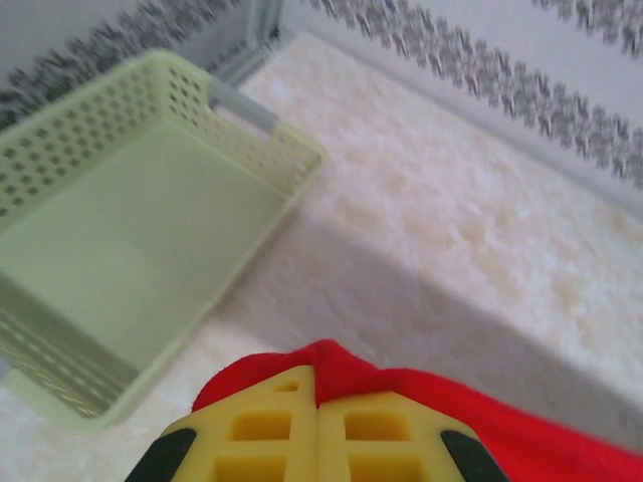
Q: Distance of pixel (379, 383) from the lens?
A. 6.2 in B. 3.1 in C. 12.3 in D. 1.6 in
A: B. 3.1 in
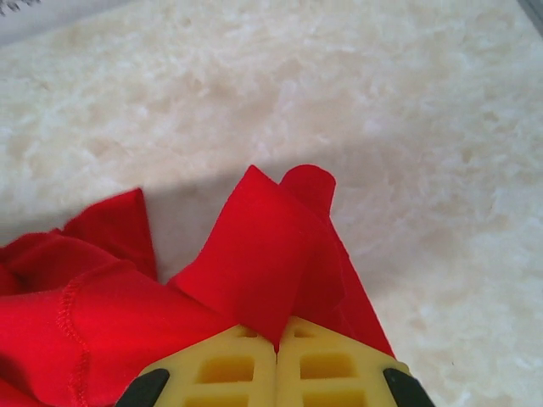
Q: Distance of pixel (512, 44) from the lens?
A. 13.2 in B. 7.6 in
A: A. 13.2 in
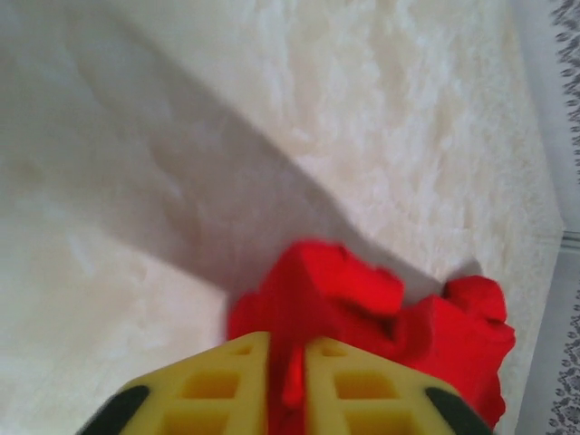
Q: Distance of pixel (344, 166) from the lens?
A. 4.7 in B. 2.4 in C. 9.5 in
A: C. 9.5 in
